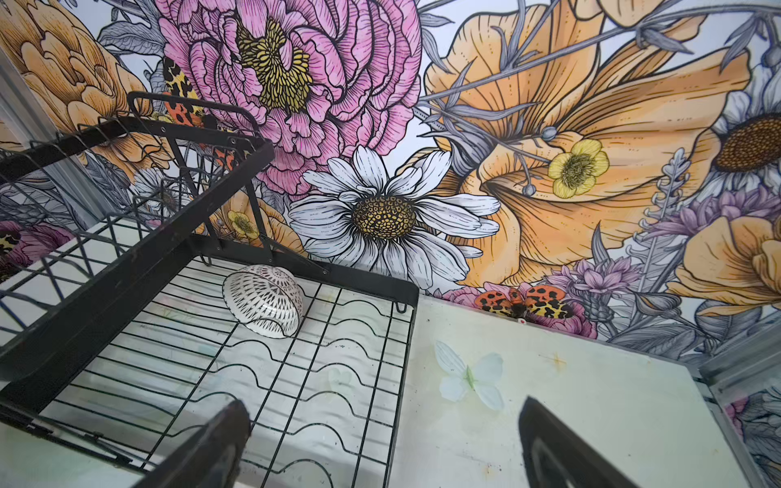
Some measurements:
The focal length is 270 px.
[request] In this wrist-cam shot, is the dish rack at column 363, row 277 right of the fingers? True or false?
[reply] False.
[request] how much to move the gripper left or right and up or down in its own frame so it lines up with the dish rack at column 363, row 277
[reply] Left: 1.0 inches, down: 5.3 inches.
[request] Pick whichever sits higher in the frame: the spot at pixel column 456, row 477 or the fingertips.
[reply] The fingertips.
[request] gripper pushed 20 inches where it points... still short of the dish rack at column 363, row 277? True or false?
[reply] False.
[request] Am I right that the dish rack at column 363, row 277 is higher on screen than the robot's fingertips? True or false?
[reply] True.
